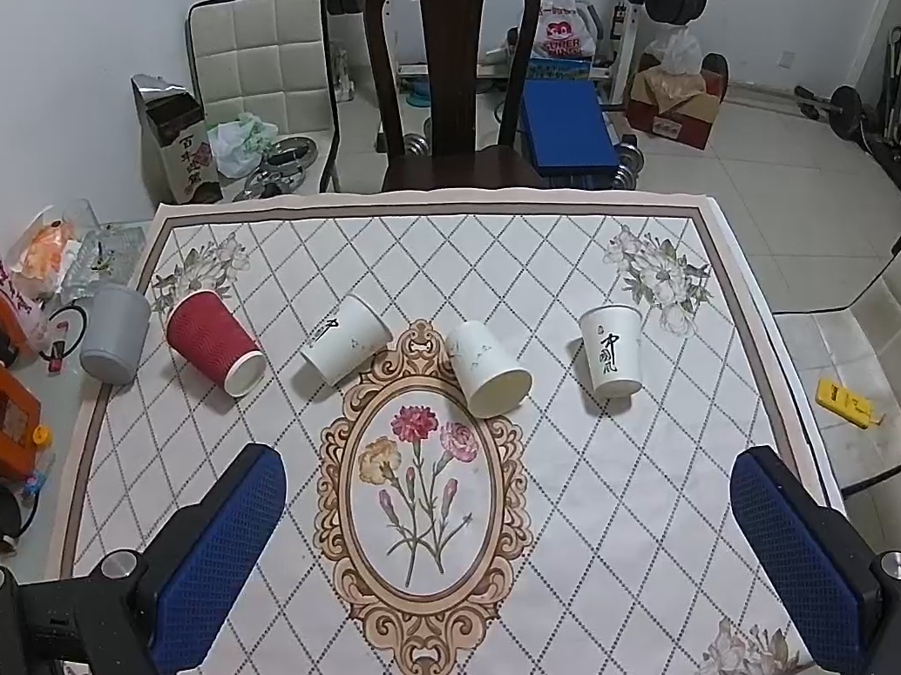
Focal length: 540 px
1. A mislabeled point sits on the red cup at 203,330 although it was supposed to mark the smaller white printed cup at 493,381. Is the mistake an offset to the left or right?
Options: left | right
left
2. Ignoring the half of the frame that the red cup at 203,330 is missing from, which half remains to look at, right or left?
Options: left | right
left
